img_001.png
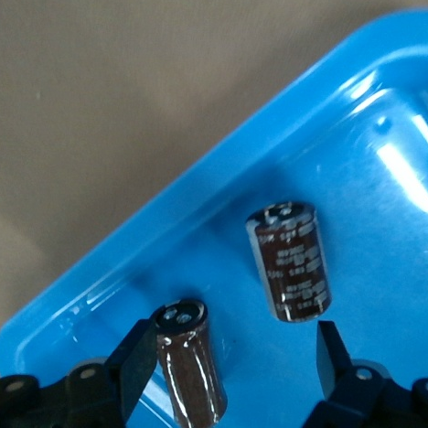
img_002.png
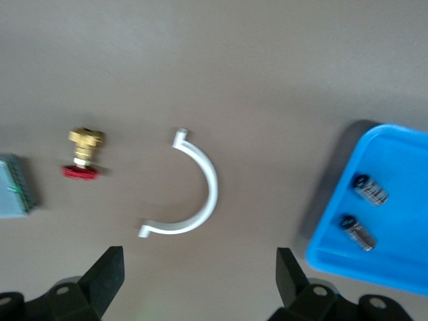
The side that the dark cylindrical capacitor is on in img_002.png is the right.
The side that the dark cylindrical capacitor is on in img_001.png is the right.
